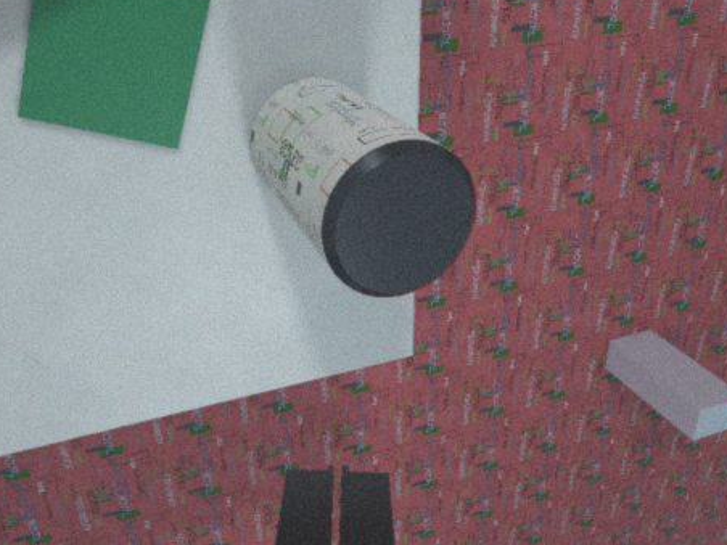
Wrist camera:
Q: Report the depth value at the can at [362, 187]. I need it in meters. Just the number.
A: 0.258
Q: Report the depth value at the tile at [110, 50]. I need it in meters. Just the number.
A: 0.314
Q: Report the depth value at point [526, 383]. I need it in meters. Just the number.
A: 1.556
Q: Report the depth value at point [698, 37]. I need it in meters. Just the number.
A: 1.317
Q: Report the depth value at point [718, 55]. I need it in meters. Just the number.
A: 1.352
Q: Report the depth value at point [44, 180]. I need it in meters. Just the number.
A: 0.331
